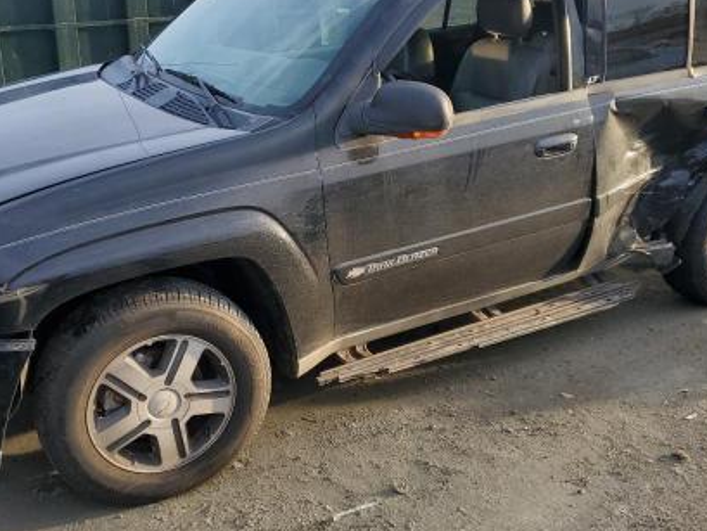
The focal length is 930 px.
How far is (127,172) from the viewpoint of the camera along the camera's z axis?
3.00m

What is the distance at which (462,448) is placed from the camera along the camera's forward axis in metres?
3.69

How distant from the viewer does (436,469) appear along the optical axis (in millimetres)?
3548

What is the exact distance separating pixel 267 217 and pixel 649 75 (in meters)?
2.01

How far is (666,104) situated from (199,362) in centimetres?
240

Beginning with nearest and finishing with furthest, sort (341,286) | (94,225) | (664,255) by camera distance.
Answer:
1. (94,225)
2. (341,286)
3. (664,255)

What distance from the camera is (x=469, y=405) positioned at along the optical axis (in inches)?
158

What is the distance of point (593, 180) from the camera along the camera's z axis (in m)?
4.02

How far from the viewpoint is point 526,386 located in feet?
13.7

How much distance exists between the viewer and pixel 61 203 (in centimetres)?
288

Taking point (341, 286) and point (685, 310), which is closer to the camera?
point (341, 286)

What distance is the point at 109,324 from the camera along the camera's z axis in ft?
9.84

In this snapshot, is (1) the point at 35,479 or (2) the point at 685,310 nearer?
(1) the point at 35,479

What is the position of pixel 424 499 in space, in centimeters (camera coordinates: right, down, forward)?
(26, 84, 337)

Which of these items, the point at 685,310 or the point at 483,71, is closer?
the point at 483,71

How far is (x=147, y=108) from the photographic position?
357 cm

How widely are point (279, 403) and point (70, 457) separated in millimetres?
1111

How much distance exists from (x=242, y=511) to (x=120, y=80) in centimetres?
194

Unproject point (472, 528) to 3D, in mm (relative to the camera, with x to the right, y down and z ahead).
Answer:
(411, 906, 3223)

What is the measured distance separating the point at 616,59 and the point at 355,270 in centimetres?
158

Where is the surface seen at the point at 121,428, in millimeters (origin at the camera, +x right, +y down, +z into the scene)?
(-793, 556, 3173)

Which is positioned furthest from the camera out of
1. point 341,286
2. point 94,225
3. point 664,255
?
point 664,255

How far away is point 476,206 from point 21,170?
5.64ft
